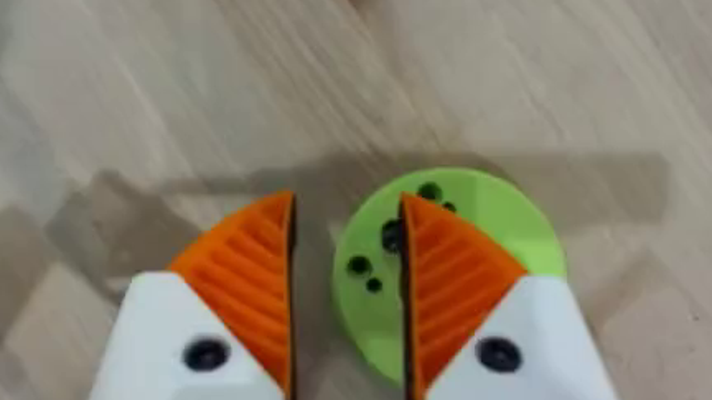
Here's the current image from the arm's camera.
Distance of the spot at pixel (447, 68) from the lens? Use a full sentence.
The camera's distance to the spot at pixel (447, 68) comes out to 24.8 centimetres.
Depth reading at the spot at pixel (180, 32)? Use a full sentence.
From where the picture was taken, the spot at pixel (180, 32) is about 25.0 centimetres away.
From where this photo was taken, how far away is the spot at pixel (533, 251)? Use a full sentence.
The distance from the camera to the spot at pixel (533, 251) is 23.0 centimetres.
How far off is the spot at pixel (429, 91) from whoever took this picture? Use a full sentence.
The spot at pixel (429, 91) sits 24.8 centimetres from the camera.
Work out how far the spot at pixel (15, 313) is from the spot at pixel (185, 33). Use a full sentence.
The 3D distance between the spot at pixel (15, 313) and the spot at pixel (185, 33) comes to 14.0 centimetres.
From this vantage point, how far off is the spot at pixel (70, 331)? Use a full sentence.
Measured from the camera, the spot at pixel (70, 331) is 25.3 centimetres away.
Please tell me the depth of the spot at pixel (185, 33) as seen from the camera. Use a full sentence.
The depth of the spot at pixel (185, 33) is 25.0 centimetres.
